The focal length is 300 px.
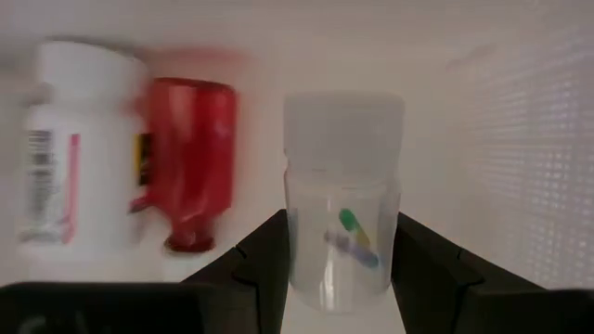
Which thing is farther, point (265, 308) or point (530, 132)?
point (530, 132)

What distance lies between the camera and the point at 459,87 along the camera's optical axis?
15.8 cm

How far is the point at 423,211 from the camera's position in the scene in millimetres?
170

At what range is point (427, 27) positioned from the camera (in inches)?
6.17

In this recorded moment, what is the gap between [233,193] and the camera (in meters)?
0.19

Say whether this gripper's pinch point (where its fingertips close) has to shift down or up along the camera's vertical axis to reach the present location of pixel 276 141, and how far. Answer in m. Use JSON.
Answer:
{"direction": "up", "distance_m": 0.036}

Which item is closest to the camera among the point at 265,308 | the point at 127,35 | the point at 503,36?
the point at 265,308

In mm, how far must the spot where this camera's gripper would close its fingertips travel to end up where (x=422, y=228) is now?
35

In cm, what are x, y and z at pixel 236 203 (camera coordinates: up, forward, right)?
(-2.1, 19.0, -4.0)

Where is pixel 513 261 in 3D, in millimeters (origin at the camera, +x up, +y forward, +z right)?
(-51, 166, 120)

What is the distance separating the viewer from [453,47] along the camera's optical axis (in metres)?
0.16

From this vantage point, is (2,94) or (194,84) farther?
(2,94)

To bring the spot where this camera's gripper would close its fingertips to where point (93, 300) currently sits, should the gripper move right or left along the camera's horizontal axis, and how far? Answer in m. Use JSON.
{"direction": "left", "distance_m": 0.035}

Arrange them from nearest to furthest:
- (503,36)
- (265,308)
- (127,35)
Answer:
1. (265,308)
2. (503,36)
3. (127,35)

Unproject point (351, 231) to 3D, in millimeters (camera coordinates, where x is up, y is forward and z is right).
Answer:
(-17, 82, 14)

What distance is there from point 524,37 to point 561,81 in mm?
29

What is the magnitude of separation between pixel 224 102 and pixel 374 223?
119 mm

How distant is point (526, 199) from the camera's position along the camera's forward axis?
160 mm

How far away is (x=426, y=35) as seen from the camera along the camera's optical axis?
0.16 meters

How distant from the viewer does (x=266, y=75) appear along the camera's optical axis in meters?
0.17

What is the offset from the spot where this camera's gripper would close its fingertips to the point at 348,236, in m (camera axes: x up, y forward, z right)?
(0.001, -0.028, 0.003)

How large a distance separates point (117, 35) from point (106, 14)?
0.01 meters

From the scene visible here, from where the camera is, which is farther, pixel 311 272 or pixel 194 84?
pixel 194 84

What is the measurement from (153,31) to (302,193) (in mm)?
162

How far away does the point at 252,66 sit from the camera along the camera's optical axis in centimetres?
17.6

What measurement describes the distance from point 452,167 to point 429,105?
36mm

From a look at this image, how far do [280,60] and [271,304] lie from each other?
0.14 m
